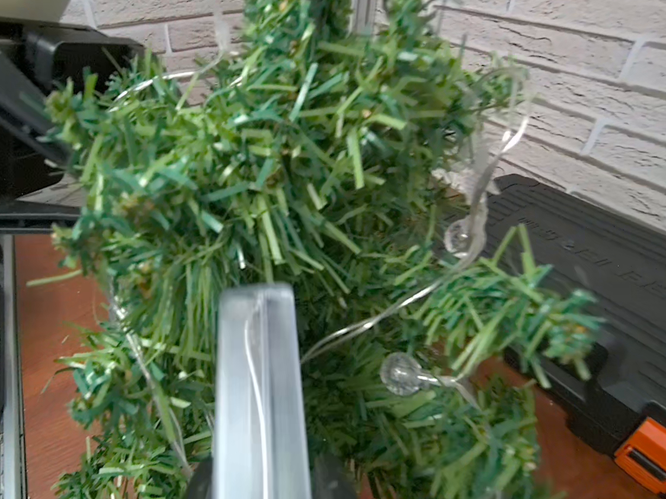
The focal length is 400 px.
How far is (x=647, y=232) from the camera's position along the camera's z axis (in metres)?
0.524

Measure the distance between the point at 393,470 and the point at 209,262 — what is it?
0.109m

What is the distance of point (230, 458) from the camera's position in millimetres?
76

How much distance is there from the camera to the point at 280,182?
0.107m

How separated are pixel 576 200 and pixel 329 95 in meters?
0.555

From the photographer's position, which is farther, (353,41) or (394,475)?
(394,475)

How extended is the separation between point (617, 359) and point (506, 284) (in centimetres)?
31.2

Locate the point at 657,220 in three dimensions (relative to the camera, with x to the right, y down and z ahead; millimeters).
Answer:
(385, -32, 553)

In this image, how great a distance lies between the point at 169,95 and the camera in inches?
4.43

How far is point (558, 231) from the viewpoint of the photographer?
51.9 centimetres

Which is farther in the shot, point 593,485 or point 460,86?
point 593,485

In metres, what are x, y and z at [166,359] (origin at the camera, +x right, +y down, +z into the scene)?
(-0.055, 0.033, 0.123)

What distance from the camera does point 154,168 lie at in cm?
9.5

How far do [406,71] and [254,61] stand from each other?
0.141 ft

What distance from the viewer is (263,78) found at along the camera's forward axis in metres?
0.108

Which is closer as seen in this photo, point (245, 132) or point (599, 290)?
point (245, 132)

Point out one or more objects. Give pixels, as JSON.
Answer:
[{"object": "round bulb", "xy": [401, 373]}]

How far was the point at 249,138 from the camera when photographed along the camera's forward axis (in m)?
0.104
